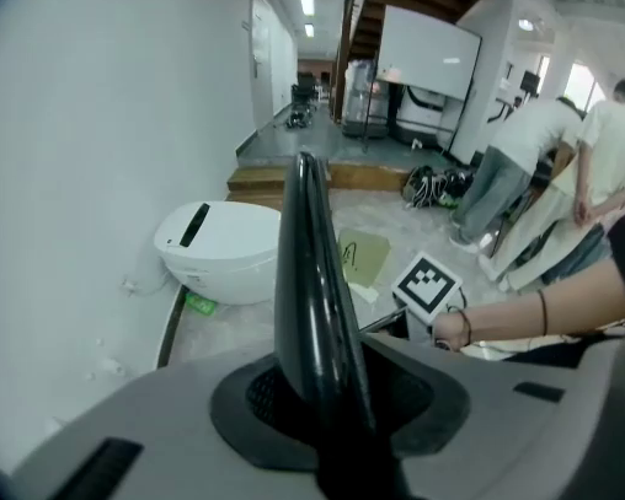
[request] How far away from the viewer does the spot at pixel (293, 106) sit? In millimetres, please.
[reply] 4338 millimetres
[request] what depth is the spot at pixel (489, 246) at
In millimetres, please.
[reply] 1369 millimetres
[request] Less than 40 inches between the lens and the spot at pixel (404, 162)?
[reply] No
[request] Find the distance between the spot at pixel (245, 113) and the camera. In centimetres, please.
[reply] 197.0 centimetres
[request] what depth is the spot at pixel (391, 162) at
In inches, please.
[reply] 72.6 inches
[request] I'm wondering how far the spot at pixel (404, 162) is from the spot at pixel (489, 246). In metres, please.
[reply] 1.310 metres
